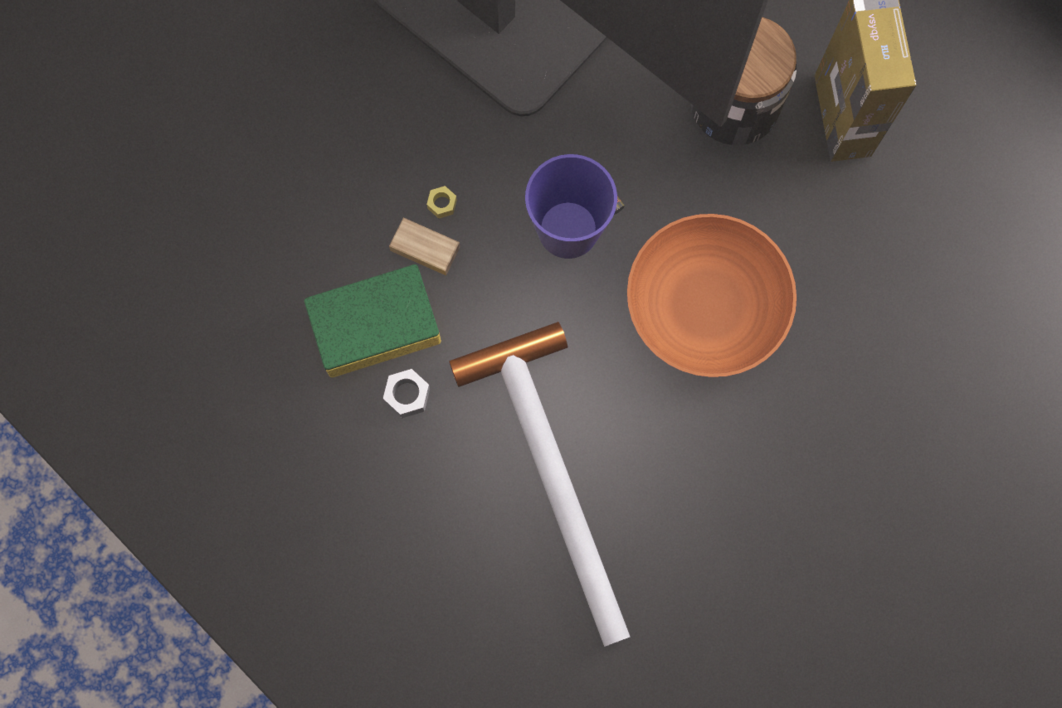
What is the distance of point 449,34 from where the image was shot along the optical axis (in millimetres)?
1466

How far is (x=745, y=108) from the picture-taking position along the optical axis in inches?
53.38

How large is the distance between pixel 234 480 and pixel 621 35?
54.5cm

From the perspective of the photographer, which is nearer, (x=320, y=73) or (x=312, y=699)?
(x=312, y=699)

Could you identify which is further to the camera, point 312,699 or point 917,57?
point 917,57

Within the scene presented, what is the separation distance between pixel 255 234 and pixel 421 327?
0.199 meters

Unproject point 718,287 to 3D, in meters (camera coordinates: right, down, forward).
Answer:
(0.180, -0.064, 1.412)

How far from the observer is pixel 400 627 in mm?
1339

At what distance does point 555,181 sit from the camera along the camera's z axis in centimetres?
138.5

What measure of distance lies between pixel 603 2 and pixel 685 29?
0.345ft

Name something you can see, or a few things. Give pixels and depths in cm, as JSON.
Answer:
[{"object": "bowl", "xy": [711, 295], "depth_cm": 141.0}, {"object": "block", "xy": [424, 246], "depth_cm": 140.6}]

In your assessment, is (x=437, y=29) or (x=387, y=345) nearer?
(x=387, y=345)

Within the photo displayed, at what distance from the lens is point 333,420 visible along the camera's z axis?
138.4 centimetres

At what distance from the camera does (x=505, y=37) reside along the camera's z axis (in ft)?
4.806

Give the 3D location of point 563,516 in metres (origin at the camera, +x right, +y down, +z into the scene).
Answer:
(0.030, 0.149, 1.340)

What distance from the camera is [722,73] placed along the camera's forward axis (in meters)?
1.242

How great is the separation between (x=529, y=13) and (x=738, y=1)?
15.41 inches

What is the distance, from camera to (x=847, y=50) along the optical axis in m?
1.335
